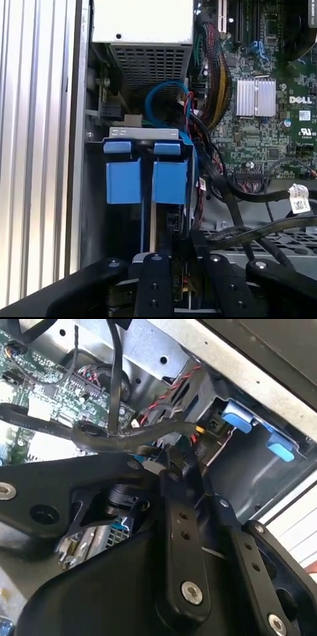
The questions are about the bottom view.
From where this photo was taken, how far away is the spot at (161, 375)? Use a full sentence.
From where the picture was taken, the spot at (161, 375) is about 17.9 cm away.
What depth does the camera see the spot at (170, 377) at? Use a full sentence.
Relative to the camera, the spot at (170, 377) sits at a depth of 18.0 cm.
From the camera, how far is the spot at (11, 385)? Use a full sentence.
From the viewpoint of this photo, the spot at (11, 385) is 27.3 cm away.
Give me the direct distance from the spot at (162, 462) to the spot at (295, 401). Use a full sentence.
The distance of the spot at (162, 462) from the spot at (295, 401) is about 7.0 cm.
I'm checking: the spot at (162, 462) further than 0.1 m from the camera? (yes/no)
yes
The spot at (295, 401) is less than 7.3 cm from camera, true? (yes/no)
no
